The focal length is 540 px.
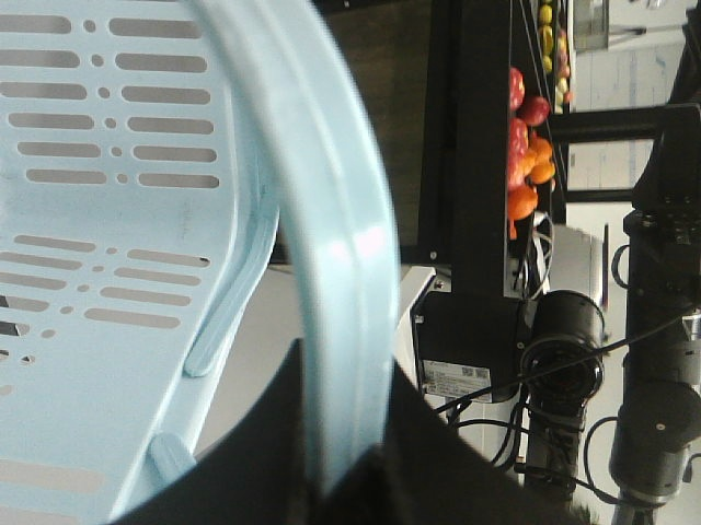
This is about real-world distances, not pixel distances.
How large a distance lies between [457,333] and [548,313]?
8.4cm

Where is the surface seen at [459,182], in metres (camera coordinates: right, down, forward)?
(0.243, -0.116, 1.074)

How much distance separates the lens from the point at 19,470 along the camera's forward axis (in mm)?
210

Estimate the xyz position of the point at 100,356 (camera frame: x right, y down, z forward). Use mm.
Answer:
(-108, 53, 249)

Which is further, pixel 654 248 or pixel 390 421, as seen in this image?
pixel 654 248

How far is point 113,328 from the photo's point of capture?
0.865 ft

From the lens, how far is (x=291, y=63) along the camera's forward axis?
0.08 meters

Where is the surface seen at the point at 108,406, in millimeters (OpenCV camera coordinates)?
(-95, 69, 227)

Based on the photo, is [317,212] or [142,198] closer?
[317,212]

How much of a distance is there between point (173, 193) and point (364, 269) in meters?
0.25

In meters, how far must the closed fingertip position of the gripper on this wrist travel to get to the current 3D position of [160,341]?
0.16

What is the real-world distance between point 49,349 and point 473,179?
3.014 ft

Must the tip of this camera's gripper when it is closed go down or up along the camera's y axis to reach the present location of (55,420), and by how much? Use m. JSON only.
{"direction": "down", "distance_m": 0.044}

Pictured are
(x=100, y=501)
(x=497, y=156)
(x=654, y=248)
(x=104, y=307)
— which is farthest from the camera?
(x=497, y=156)

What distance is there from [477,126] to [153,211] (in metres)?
0.88

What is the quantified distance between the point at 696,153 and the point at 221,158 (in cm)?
30.2

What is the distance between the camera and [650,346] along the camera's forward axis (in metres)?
0.39

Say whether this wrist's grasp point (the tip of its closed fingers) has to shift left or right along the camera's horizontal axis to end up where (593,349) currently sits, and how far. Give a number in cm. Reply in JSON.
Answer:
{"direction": "right", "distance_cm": 21.9}

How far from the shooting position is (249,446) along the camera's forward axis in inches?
2.96

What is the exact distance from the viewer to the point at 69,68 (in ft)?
0.90

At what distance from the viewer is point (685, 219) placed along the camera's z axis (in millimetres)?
361

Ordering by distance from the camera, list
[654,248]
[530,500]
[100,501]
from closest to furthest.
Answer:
[530,500]
[100,501]
[654,248]

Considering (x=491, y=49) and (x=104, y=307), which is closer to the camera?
(x=104, y=307)

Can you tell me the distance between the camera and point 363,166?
0.254 ft

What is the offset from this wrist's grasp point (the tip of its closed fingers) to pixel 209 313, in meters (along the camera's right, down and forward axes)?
(-0.064, 0.006, 0.150)

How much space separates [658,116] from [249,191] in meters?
0.27

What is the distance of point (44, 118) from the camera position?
29.1 cm
